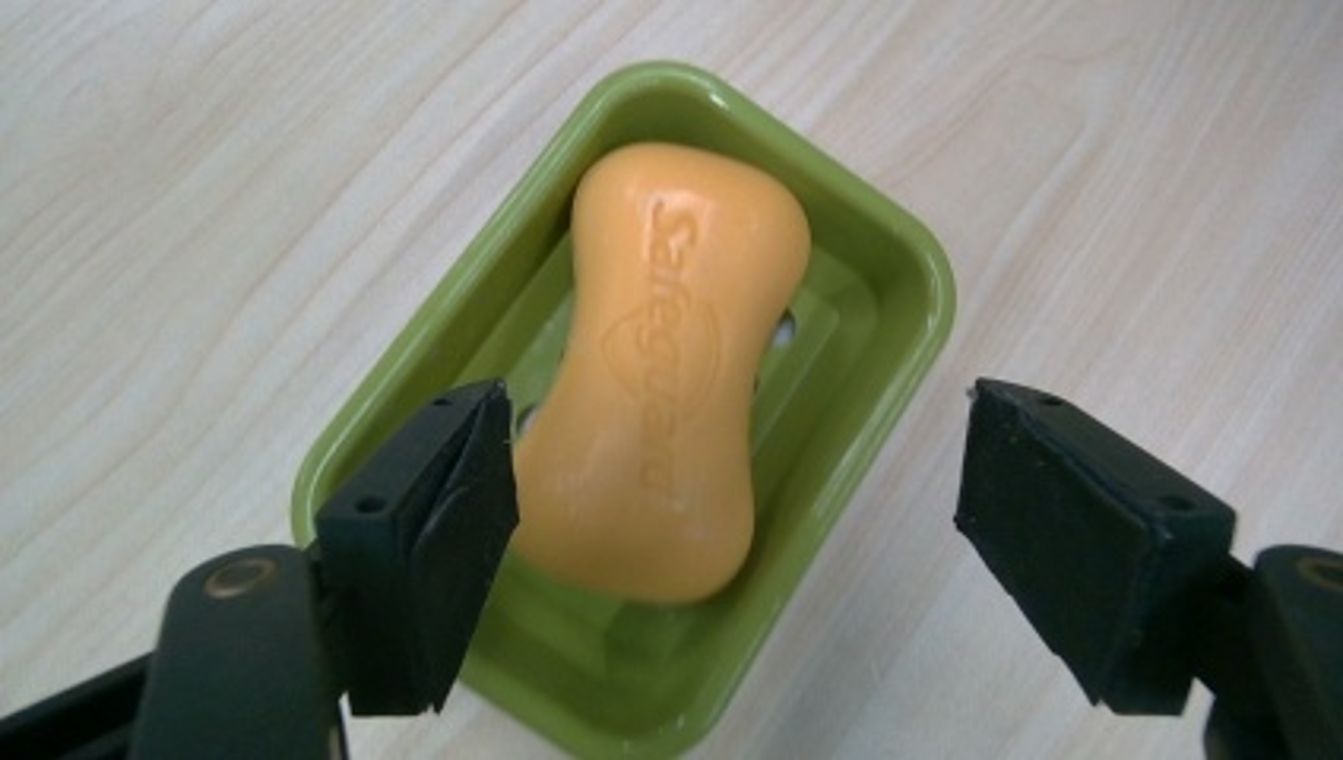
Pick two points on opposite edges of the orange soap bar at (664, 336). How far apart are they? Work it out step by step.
Physical size ≈ 8.8 cm
Edges: (613, 593), (702, 152)
Size in pixels = √((702 - 613)² + (593 - 152)²) = 450 px
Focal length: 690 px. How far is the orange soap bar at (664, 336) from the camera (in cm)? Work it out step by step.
Distance from the camera = focal length · physical size / size in pixels = 690 · 8.8 / 450 = 13.5 cm
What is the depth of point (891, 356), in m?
0.15
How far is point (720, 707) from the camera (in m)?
0.13
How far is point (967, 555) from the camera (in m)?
0.18
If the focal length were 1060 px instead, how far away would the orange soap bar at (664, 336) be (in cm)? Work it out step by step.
Distance from the camera = focal length · physical size / size in pixels = 1060 · 8.8 / 450 = 20.7 cm
